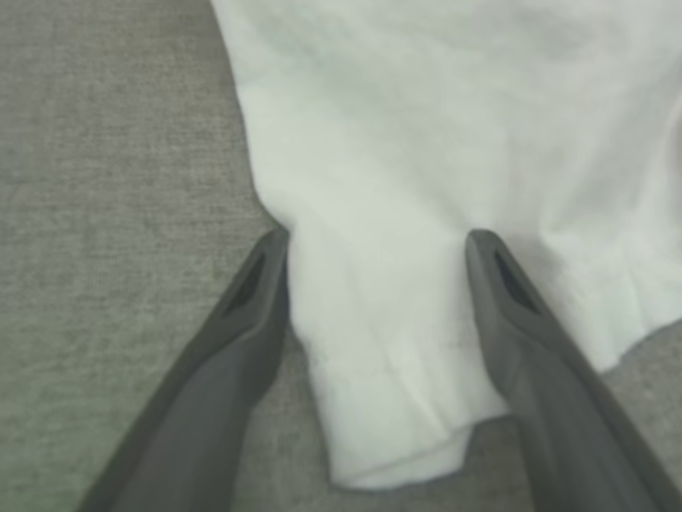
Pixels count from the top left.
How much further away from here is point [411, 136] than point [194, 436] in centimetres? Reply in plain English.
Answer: 3.6 centimeters farther.
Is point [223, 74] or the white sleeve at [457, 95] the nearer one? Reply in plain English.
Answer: The white sleeve at [457, 95] is in front.
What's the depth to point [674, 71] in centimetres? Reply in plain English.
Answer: It's roughly 9.6 centimeters from the lens.
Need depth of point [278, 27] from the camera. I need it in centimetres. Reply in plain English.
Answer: That's 11.1 centimeters.
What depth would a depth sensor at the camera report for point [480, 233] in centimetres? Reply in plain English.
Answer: Estimated at 9.7 centimeters.
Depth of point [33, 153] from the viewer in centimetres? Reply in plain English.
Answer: The camera is 11.0 centimeters from point [33, 153].
